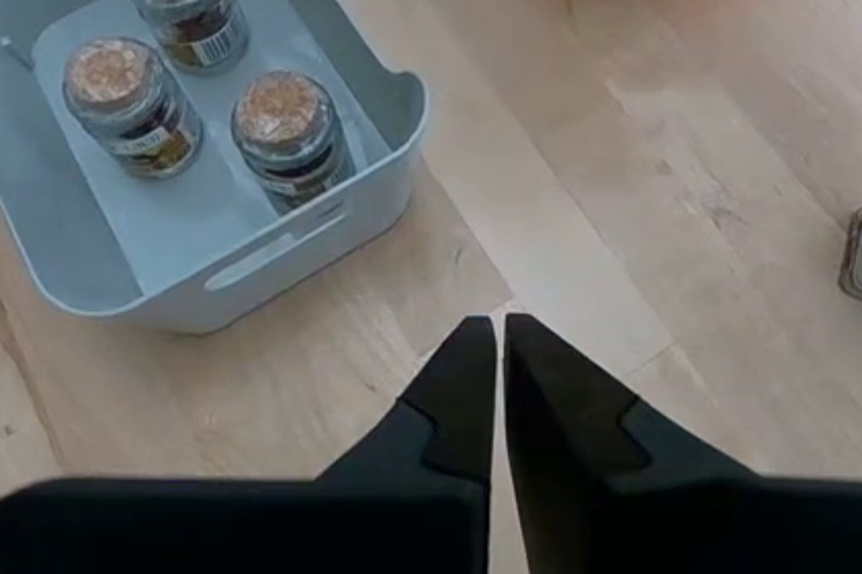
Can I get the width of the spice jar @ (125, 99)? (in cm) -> 3.8 cm
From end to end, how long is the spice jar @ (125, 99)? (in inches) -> 2.4 in
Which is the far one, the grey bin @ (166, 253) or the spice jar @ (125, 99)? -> the grey bin
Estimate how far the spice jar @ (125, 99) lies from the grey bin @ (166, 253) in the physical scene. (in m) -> 0.070 m
